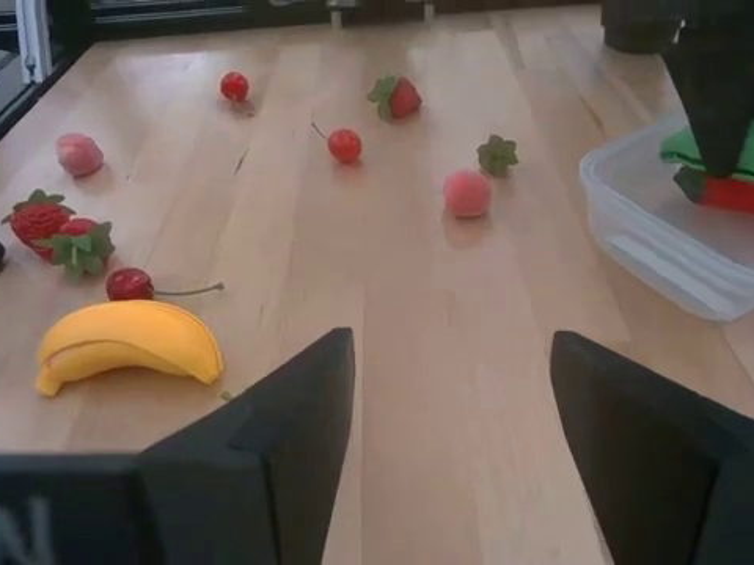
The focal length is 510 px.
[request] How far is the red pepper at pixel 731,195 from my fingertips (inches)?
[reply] 11.3 in in a straight line.
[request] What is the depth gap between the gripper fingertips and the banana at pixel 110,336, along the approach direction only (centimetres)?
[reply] About 12.5 cm along the axis.
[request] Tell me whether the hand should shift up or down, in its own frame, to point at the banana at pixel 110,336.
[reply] Move the gripper down.
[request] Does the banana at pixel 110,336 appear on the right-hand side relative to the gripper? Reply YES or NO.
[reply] NO
